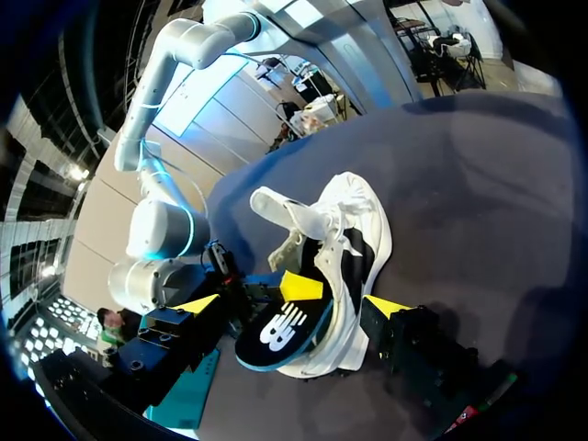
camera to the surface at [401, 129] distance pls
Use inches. about 12.4 inches
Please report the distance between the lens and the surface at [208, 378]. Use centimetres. about 31.6 centimetres
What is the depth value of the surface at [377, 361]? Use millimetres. about 172 millimetres
